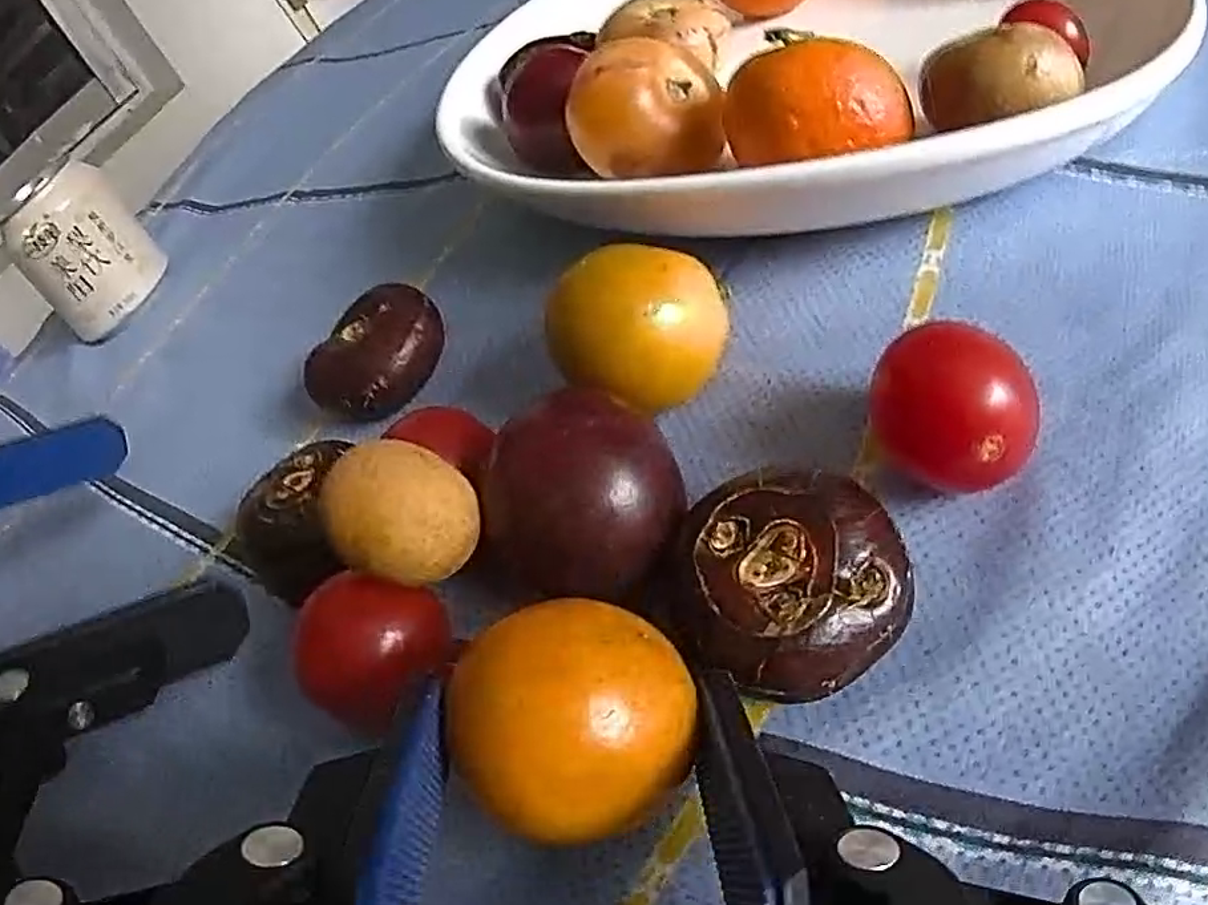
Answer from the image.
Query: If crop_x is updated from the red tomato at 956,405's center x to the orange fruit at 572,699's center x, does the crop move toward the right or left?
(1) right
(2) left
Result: (2)
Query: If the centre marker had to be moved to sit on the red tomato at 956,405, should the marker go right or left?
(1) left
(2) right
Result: (2)
